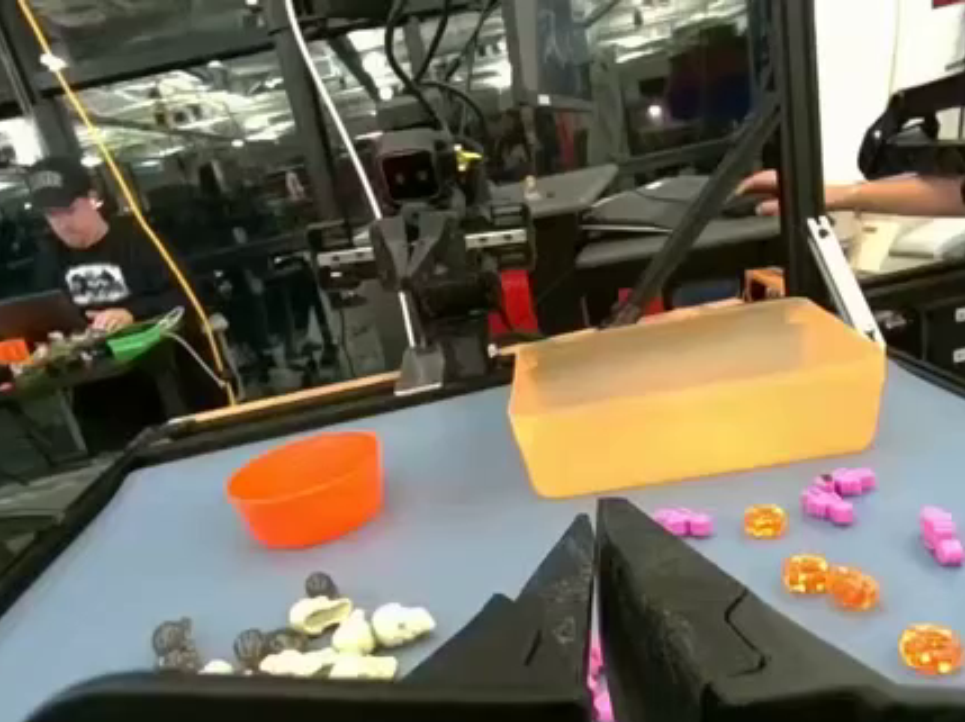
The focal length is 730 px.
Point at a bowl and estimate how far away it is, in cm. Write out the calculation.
Pixel: (325, 507)
Edges: (240, 514), (380, 467)
Apparent span = sqrt((380 - 240)^2 + (514 - 467)^2) = 148 px
True span ≈ 10.3 cm
Distance from the camera = focal length * true span / apparent span = 730 * 10.3 / 148 = 50.8 cm
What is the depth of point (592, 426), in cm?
48.7
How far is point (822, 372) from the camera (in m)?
0.461
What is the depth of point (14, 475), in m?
3.174
